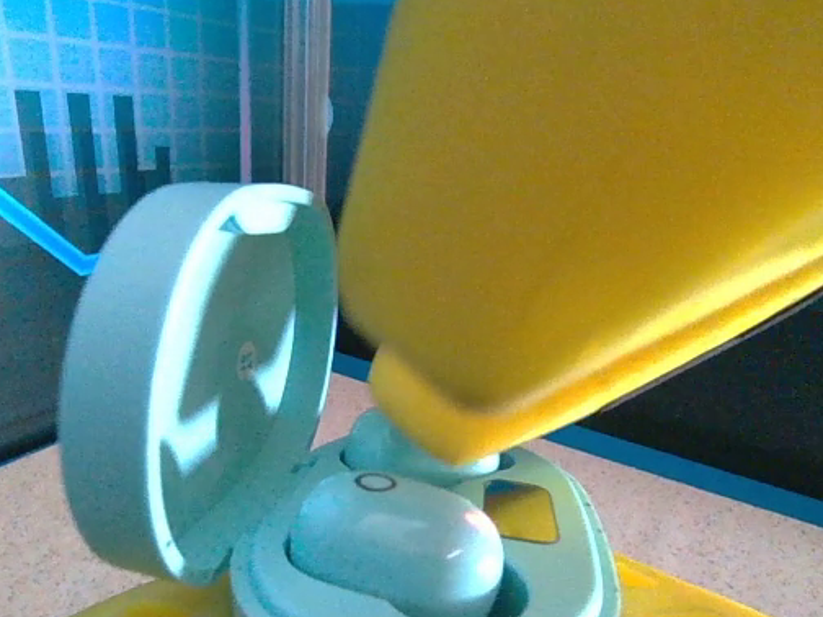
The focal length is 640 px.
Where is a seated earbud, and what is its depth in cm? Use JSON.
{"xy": [402, 541], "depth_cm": 5.7}
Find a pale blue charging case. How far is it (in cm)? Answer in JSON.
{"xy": [216, 279], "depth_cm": 6.5}
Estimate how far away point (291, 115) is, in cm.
74.1
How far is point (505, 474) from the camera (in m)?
0.08
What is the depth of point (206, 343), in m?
0.07
